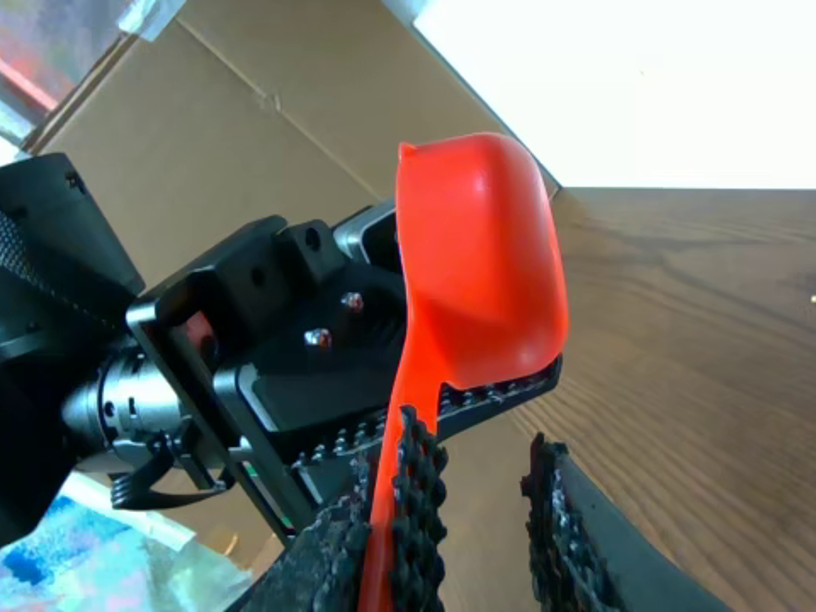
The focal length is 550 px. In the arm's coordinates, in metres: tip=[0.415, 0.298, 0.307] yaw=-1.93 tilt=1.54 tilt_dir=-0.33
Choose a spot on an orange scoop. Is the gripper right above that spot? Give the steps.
Orange scoop: at (481, 260)
Spot straight below the gripper: (439, 505)
Offset right in the image ≈ 0.026 m
Offset up in the image ≈ 0.043 m
Image right, in the arm's axes = (cos(yaw), sin(yaw)) = (cos(-1.93), sin(-1.93)) = (-0.352, -0.936)
Image up, in the arm's axes = (-sin(yaw), cos(yaw)) = (0.936, -0.352)
Move = offset right × image right + offset up × image up = 0.026 × (-0.352, -0.936) + 0.043 × (0.936, -0.352) = (0.031, -0.039) m
Target = tip + move = (0.415, 0.298) + (0.031, -0.039) = (0.446, 0.259) m
Distance to move = √(0.031² + (-0.039)²) = 0.050 m
Lined up (within 0.02 m)? 0.050 ≥ 0.02, so no
